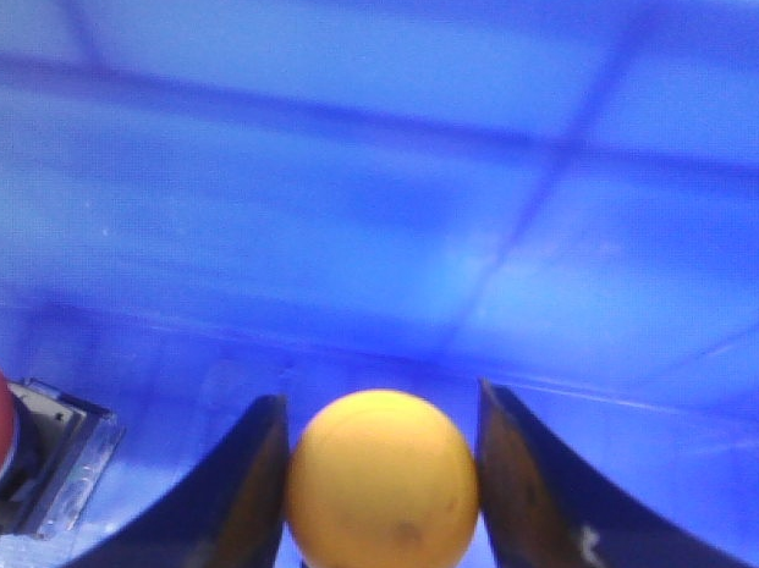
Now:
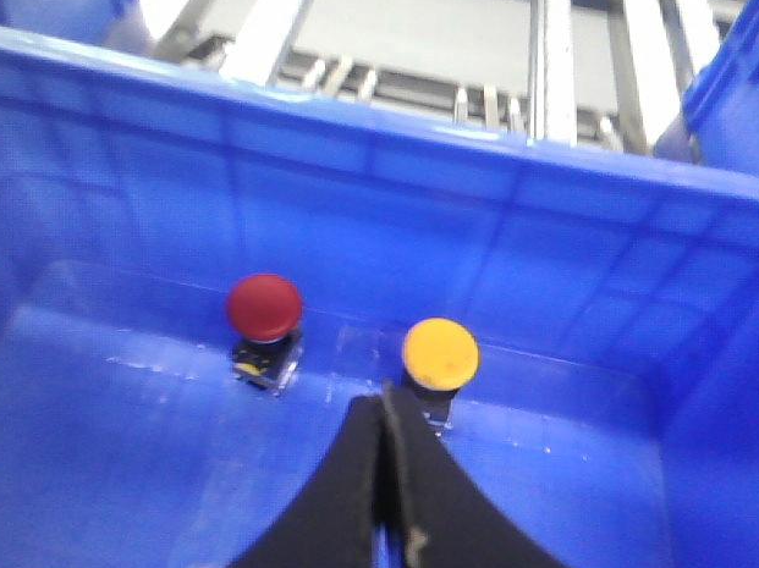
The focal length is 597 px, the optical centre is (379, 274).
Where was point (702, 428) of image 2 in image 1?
out of view
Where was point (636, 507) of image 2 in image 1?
out of view
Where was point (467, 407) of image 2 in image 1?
hidden
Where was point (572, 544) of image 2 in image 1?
out of view
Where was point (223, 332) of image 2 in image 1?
out of view
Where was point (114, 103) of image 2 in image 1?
out of view
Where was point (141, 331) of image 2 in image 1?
out of view
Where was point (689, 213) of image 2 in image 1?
out of view
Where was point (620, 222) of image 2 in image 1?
out of view
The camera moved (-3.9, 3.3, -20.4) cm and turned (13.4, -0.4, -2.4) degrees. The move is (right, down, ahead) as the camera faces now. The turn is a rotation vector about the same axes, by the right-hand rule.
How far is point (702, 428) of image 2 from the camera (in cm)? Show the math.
In image 1: out of view, so can't triangulate
Depth by eye ≈ 30.9 cm
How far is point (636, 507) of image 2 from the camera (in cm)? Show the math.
In image 1: out of view, so can't triangulate
Depth by eye ≈ 33.1 cm
